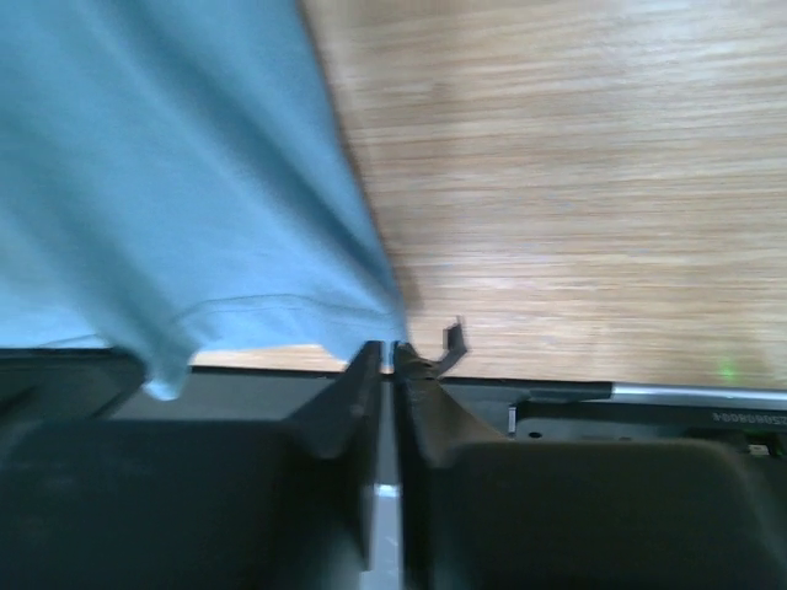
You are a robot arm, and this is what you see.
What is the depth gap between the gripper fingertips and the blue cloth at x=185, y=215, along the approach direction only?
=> About 5.3 cm
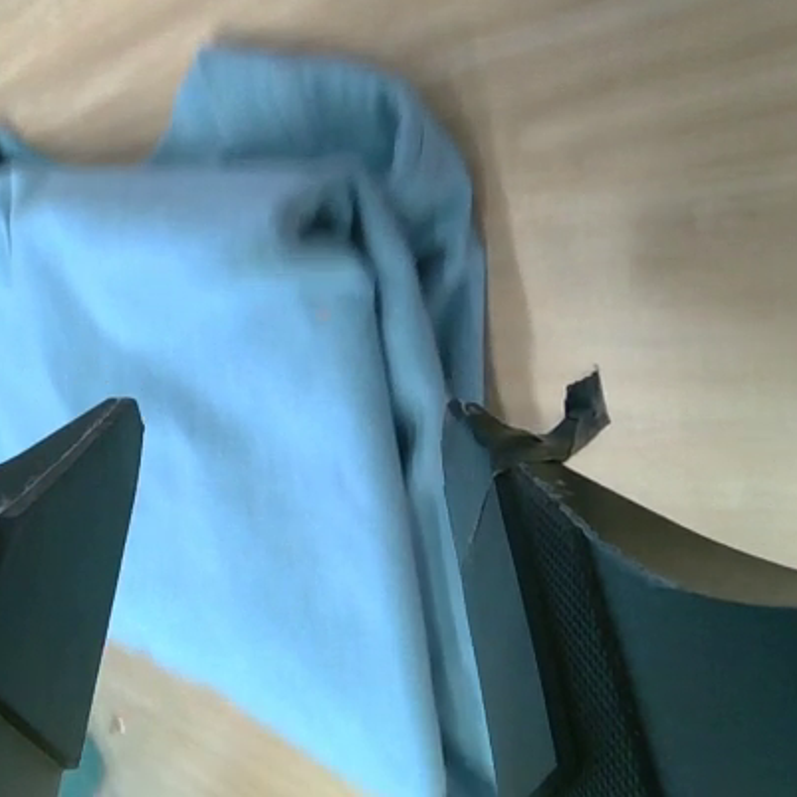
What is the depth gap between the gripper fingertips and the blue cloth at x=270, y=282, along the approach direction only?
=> About 4.3 cm
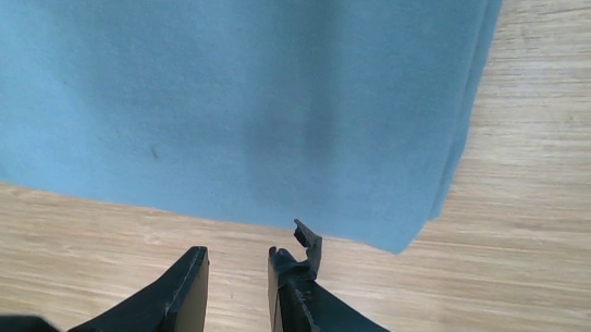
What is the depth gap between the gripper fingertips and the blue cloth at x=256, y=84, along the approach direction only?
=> About 8.5 cm
